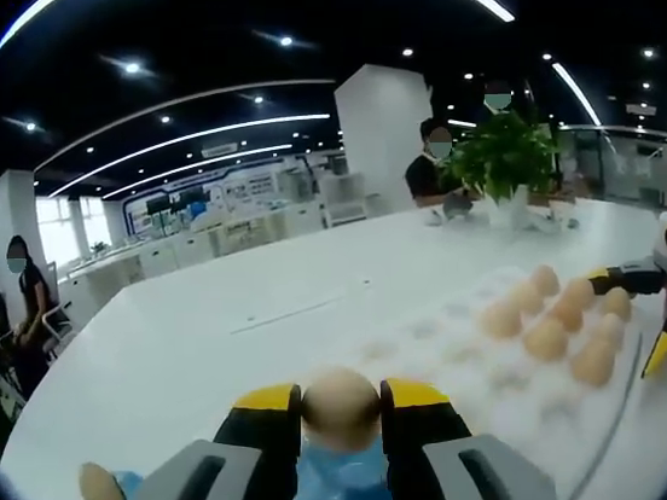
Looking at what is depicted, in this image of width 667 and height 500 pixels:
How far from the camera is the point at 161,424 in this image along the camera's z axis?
0.16 m

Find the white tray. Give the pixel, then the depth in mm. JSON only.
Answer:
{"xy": [439, 333], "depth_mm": 209}

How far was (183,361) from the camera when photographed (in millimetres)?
271

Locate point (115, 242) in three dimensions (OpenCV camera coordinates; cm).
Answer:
(-463.5, -24.8, 398.1)

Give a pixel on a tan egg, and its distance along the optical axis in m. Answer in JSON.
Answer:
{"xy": [341, 414], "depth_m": 0.087}

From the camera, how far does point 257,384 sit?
224 mm

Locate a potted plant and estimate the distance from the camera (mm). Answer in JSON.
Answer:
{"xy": [503, 163], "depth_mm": 510}

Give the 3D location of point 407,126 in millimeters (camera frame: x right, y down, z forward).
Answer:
(1001, -1694, 3094)

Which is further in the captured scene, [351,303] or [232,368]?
[351,303]

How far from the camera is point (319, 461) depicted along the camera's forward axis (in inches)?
4.42

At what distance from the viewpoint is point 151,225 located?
4.51m

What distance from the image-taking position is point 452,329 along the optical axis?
211 mm

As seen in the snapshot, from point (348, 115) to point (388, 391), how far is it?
4.03 m

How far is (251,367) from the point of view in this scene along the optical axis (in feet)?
0.83

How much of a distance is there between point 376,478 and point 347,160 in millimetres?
4105

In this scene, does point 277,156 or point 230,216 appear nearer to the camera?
point 230,216

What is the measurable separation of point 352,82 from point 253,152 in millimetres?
2749

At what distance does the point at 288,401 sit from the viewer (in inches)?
3.33

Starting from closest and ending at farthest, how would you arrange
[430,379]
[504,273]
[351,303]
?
[430,379] → [504,273] → [351,303]

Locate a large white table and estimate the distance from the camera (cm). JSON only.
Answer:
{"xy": [215, 344], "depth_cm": 30.8}

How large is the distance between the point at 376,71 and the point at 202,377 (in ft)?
12.15
